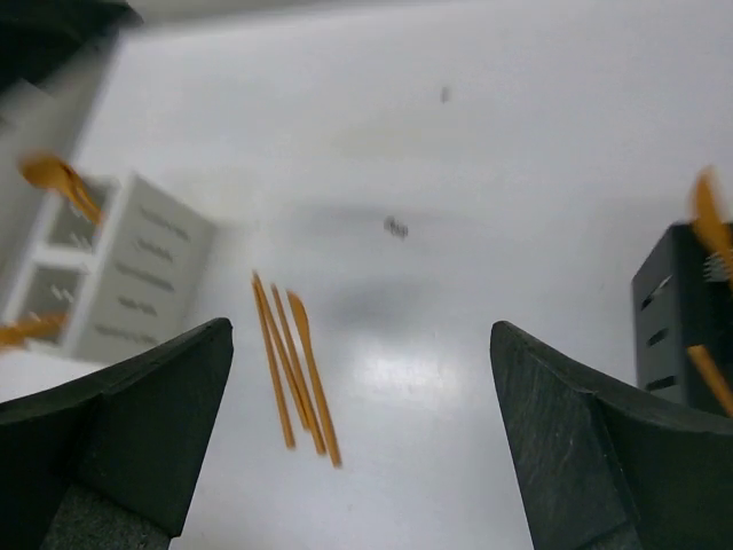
The depth at point 660,64 is 44.3 centimetres.
The distance separating point 363,150 and point 499,56 is roughly 18.7 centimetres.
In the depth comparison of point 683,132 and point 546,77, the closer one is point 683,132.
The real-world distance between point 63,260 and point 126,317 is approximately 8.3 centimetres.
By my estimate, point 63,260 is 44.4 centimetres from the camera.
The range from the camera to point 126,317 is 47.9 centimetres.
